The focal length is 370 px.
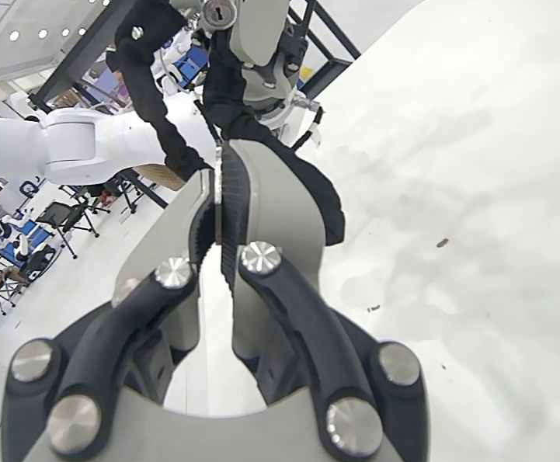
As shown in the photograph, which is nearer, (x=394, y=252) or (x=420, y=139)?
(x=394, y=252)

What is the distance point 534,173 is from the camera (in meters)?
0.319

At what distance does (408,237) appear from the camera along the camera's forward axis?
37.2 cm

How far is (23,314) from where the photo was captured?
416.6 centimetres

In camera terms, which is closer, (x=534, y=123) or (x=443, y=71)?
(x=534, y=123)

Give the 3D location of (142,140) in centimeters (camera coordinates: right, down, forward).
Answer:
(-18.0, -11.6, 45.0)

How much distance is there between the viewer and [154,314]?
79mm

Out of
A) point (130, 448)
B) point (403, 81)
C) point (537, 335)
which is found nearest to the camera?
point (130, 448)

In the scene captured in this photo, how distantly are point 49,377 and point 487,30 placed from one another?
1.912 feet

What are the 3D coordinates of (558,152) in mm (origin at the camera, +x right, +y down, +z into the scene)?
(227, -64, 314)

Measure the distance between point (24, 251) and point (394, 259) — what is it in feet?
17.693

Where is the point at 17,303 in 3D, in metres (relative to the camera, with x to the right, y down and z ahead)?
(-3.553, 1.009, 4.736)

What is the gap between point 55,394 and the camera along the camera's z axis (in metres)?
0.067

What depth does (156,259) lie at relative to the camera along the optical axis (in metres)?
0.093

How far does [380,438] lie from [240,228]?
0.060 metres

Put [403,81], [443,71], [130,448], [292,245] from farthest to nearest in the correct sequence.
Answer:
[403,81]
[443,71]
[292,245]
[130,448]

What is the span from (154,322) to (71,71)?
46.87 inches

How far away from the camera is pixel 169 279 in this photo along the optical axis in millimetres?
85

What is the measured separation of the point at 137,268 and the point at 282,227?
0.039m

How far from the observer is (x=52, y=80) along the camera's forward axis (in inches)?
36.25

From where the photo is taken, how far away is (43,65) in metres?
5.292

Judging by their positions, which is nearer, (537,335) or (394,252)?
(537,335)

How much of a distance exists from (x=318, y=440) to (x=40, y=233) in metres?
5.489
